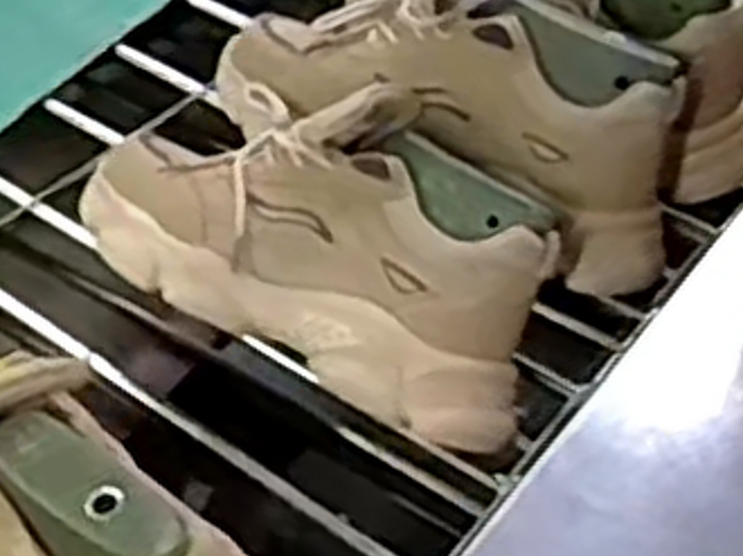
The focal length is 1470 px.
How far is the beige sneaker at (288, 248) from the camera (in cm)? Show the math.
Opposite edges: (83, 190), (518, 435)
Actual span parallel to the image plane ≈ 28.0 cm
Span in pixels = √((518 - 83)² + (435 - 190)²) = 499 px
Distance = focal length × actual span / span in pixels = 1470 × 28.0 / 499 = 82.5 cm
